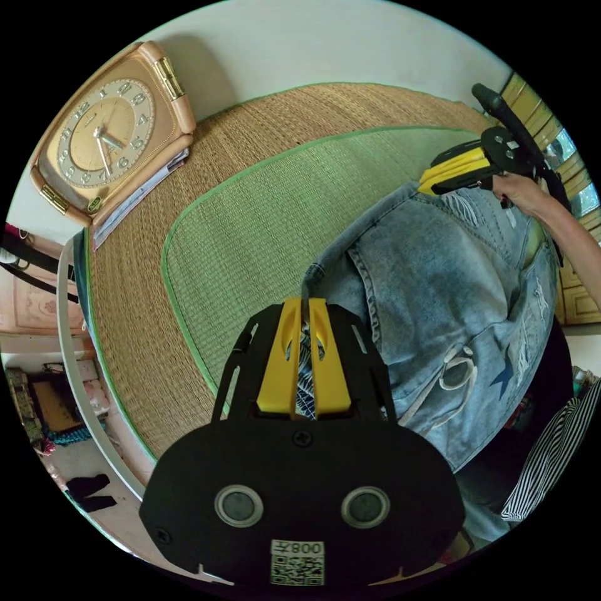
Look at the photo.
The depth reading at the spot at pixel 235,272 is 27.4 centimeters.
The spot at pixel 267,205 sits 27.9 centimeters from the camera.
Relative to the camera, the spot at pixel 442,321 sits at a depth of 24.6 centimeters.
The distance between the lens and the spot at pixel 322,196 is 27.8 centimeters.
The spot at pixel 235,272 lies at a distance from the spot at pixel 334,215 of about 19.4 centimeters.
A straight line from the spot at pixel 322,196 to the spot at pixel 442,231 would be 23.6 centimeters long.
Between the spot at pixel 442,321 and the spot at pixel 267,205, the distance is 37.0 centimeters.
